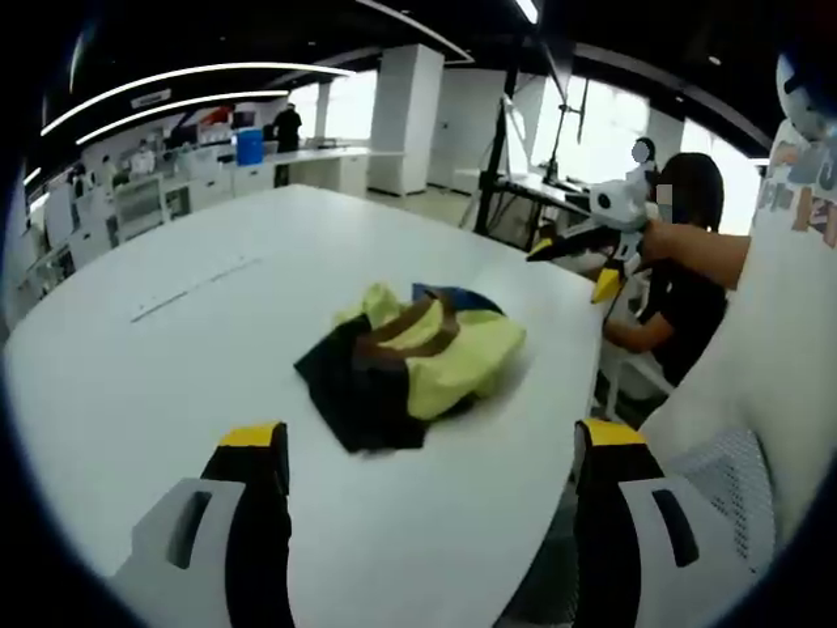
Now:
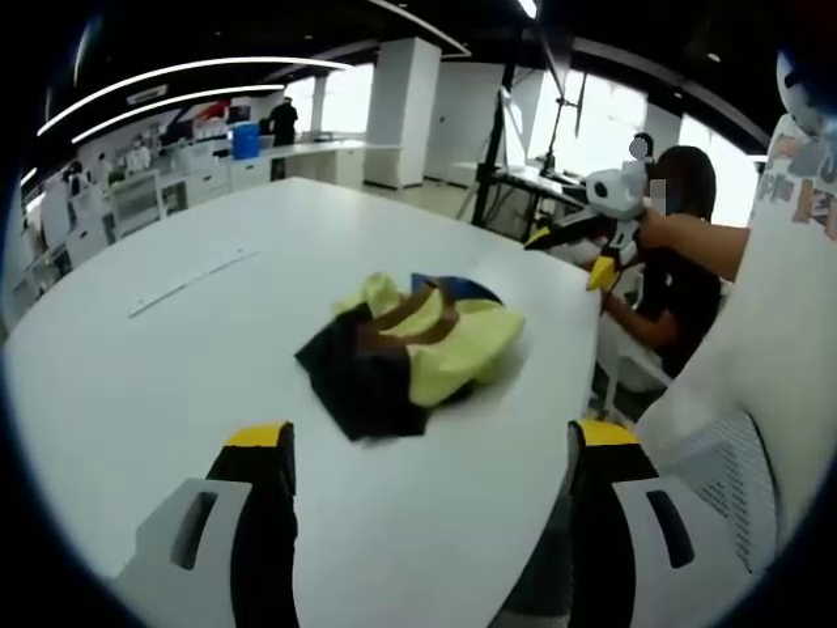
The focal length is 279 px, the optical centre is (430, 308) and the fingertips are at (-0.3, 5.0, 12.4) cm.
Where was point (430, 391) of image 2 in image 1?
[429, 405]
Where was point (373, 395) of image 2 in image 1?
[371, 408]
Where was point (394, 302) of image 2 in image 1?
[393, 314]
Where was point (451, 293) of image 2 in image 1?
[452, 304]
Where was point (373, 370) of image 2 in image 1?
[371, 383]
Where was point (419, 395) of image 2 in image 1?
[417, 409]
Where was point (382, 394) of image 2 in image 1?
[380, 407]
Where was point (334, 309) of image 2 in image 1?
[334, 320]
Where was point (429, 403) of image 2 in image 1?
[428, 416]
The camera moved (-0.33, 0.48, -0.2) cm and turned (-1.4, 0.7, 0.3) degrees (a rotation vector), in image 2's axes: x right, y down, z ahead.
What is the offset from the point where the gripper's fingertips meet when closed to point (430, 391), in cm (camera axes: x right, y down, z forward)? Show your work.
Match in image 1: (429, 405)
Lens distortion: small
With the camera's turn undone = (429, 405) rotated by (1.4, -0.7, -0.3) degrees = (426, 397)
Shift in y = 397 - 391 = 6 px, too small to triangulate
Depth ≈ 23.4 cm
Right of the camera ≈ 0.1 cm
Down from the camera ≈ 7.2 cm
From the fingertips = (right, down, depth) - fingertips = (0.1, 7.2, 23.4) - (-0.3, 5.0, 12.4) = (0.4, 2.2, 11.0) cm
Would the fingertips close on that exact spot? no
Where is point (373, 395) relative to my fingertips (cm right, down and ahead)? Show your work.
Match in image 1: (371, 408)
Lens distortion: small
With the camera's turn undone = (371, 408) rotated by (1.4, -0.7, -0.3) degrees = (368, 401)
Shift in y = 401 - 395 = 6 px, too small to triangulate
Depth ≈ 22.2 cm
Right of the camera ≈ -4.7 cm
Down from the camera ≈ 7.3 cm
From the fingertips = (right, down, depth) - fingertips = (-4.7, 7.3, 22.2) - (-0.3, 5.0, 12.4) = (-4.4, 2.3, 9.8) cm
Would the fingertips close on that exact spot? no
